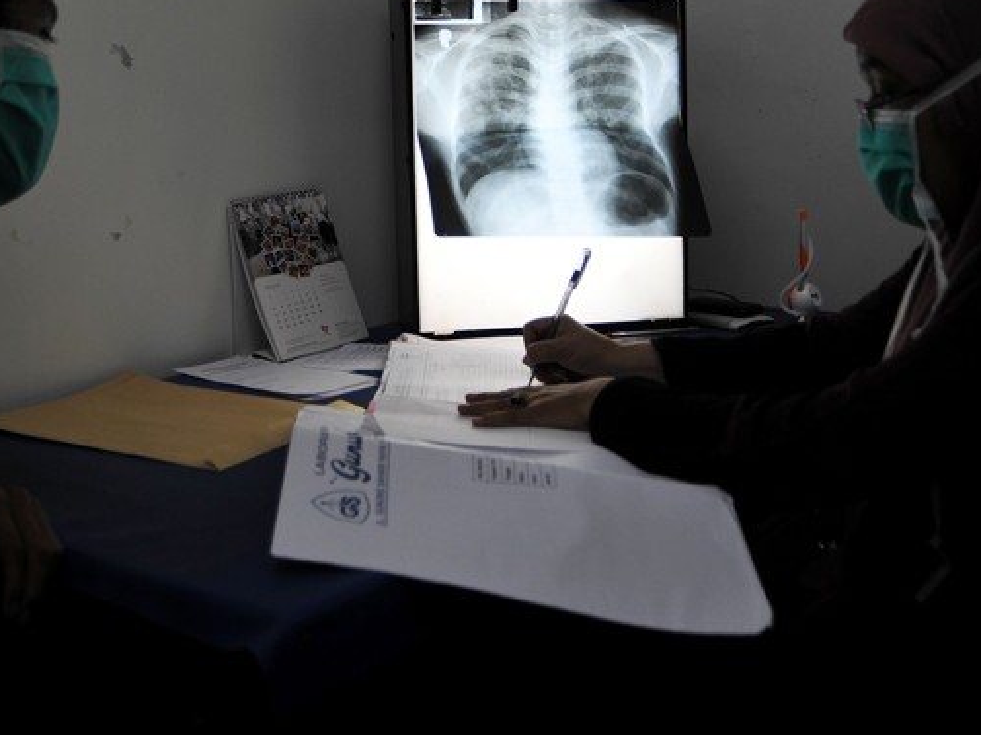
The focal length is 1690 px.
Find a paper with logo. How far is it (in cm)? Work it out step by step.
Location: (519, 527)
Endpoints: (285, 476), (757, 578)
Span in the image = √((757 − 285)² + (578 − 476)²) = 483 px
Physical span ≈ 37.4 cm
Distance from the camera = focal length × physical span / span in the image = 1690 × 37.4 / 483 = 130.9 cm
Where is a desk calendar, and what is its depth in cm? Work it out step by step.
Location: (295, 271)
Endpoints: (266, 195), (324, 348)
Span in the image = √((324 − 266)² + (348 − 195)²) = 164 px
Physical span ≈ 19.5 cm
Distance from the camera = focal length × physical span / span in the image = 1690 × 19.5 / 164 = 200.9 cm
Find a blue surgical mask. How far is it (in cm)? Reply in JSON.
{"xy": [2, 125], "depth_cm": 140.2}
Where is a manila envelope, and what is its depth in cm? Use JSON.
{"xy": [160, 422], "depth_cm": 166.8}
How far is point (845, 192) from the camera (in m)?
2.255
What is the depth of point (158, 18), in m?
1.902
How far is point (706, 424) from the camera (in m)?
1.415
